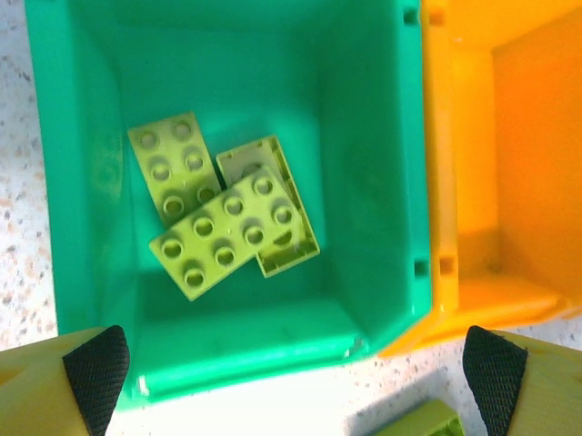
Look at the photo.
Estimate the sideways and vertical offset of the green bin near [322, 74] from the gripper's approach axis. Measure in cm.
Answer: right by 1.3 / up by 5.6
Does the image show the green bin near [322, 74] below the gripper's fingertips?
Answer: no
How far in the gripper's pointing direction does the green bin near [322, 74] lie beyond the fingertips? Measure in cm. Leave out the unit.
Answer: 12.9
